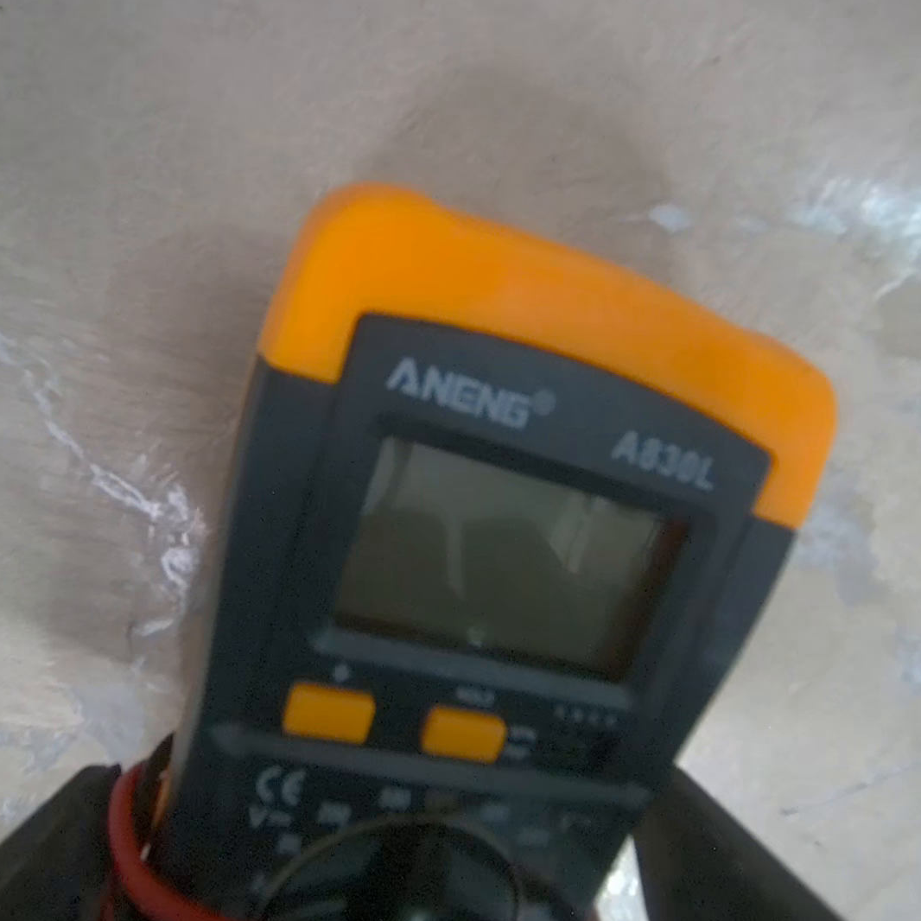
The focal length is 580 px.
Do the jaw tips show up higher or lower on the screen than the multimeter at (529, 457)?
Lower.
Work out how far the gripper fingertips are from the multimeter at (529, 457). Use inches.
2.5 in.
